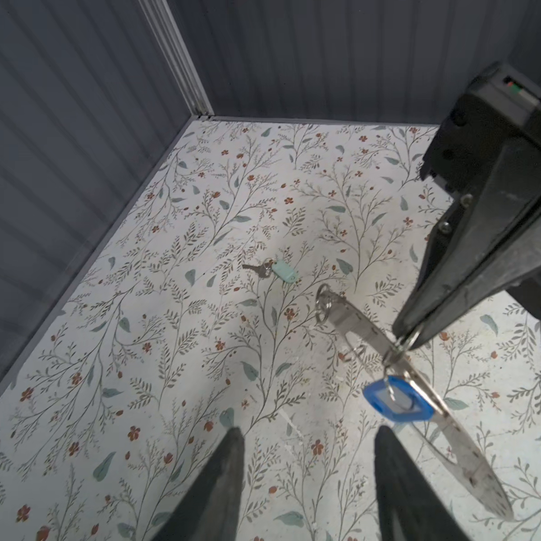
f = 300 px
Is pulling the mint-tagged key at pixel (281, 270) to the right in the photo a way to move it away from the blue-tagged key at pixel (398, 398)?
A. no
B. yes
A.
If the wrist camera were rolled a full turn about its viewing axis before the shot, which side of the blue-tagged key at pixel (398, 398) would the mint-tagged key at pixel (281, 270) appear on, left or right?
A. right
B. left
B.
